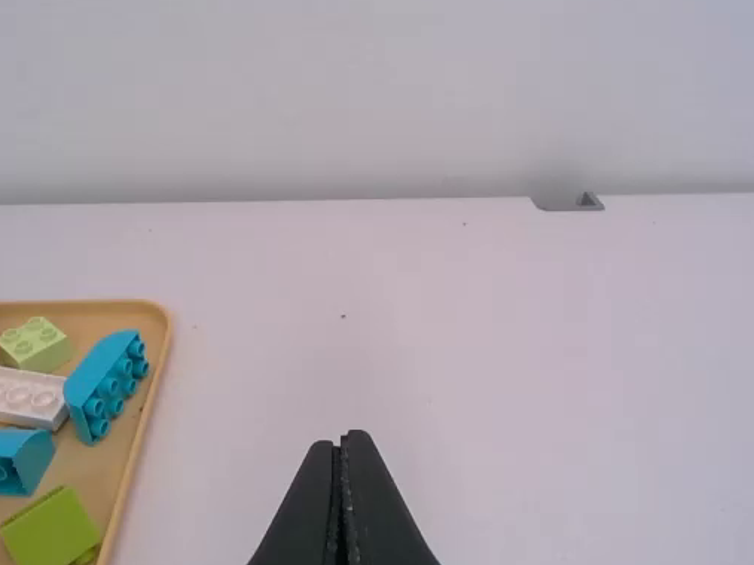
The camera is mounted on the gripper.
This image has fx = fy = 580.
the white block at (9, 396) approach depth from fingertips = 19.3 cm
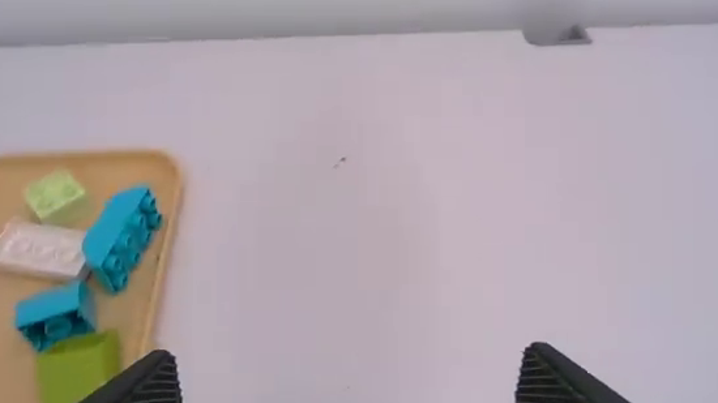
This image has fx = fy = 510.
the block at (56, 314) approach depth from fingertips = 14.1 cm
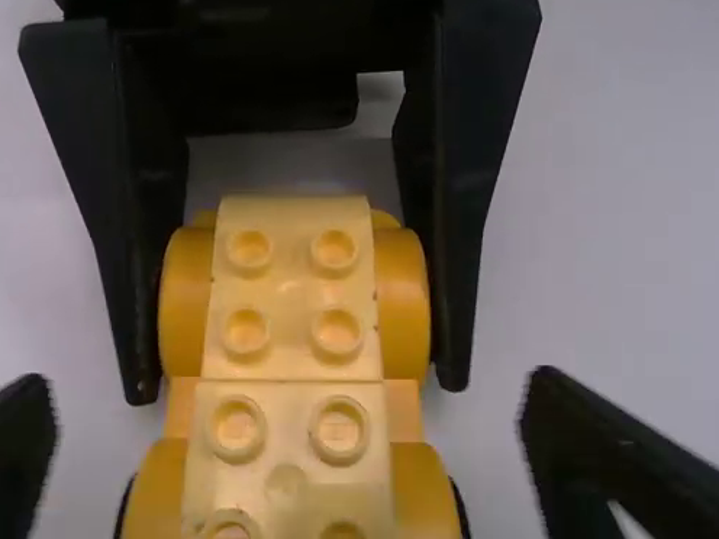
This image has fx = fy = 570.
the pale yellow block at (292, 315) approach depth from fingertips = 1.3 cm
